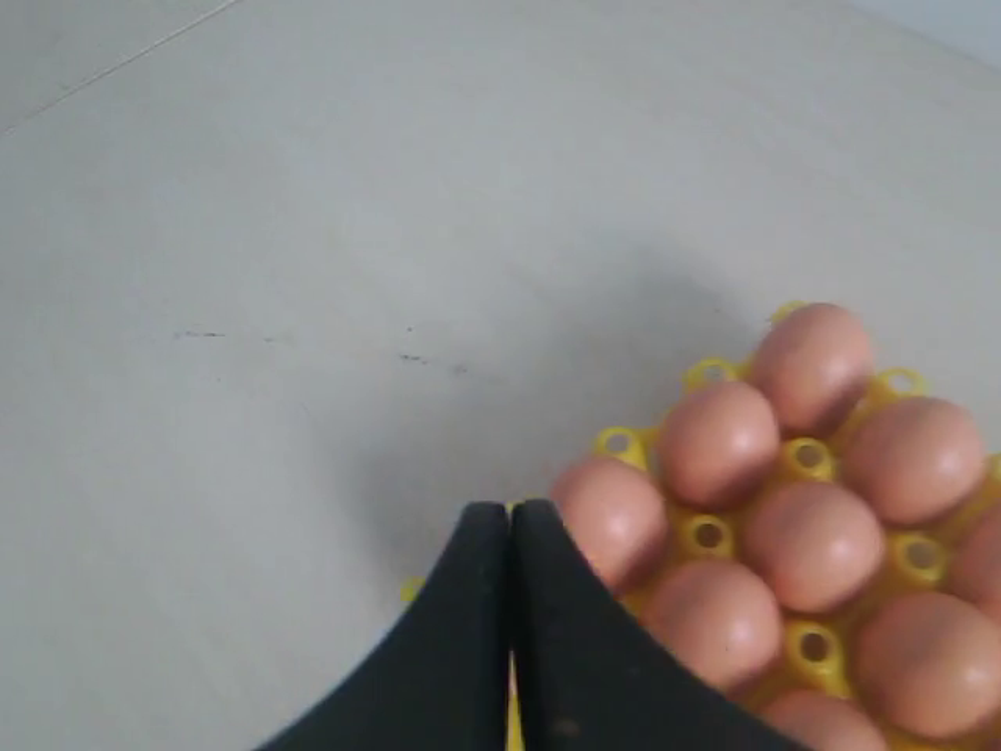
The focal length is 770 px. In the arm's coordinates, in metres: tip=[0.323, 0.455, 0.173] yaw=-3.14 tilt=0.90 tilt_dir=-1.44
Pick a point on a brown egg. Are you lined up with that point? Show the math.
Brown egg: pixel (915, 460)
Going straight down, the gripper lands at: (570, 703)
Offset right in the image ≈ 0.119 m
Offset up in the image ≈ 0.067 m
Image right, in the arm's axes = (cos(yaw), sin(yaw)) = (cos(-3.14), sin(-3.14)) = (-1.000, -0.002)
Image up, in the arm's axes = (-sin(yaw), cos(yaw)) = (0.002, -1.000)
Move = offset right * image right + offset up * image up = 0.119 * (-1.000, -0.002) + 0.067 * (0.002, -1.000) = (-0.119, -0.067) m
Target = tip + move = (0.323, 0.455) + (-0.119, -0.067) = (0.204, 0.388) m
Distance to move = sqrt((-0.119)^2 + (-0.067)^2) = 0.137 m
Lined up (within 0.02 m)? 0.137 >= 0.02, so no
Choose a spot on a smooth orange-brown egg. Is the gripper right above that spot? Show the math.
Smooth orange-brown egg: pixel (815, 543)
Going straight down, the gripper lands at: (570, 703)
Offset right in the image ≈ 0.081 m
Offset up in the image ≈ 0.039 m
Image right, in the arm's axes = (cos(yaw), sin(yaw)) = (cos(-3.14), sin(-3.14)) = (-1.000, -0.002)
Image up, in the arm's axes = (-sin(yaw), cos(yaw)) = (0.002, -1.000)
Move = offset right * image right + offset up * image up = 0.081 * (-1.000, -0.002) + 0.039 * (0.002, -1.000) = (-0.081, -0.039) m
Target = tip + move = (0.323, 0.455) + (-0.081, -0.039) = (0.242, 0.416) m
Distance to move = sqrt((-0.081)^2 + (-0.039)^2) = 0.090 m
Lined up (within 0.02 m)? 0.090 >= 0.02, so no
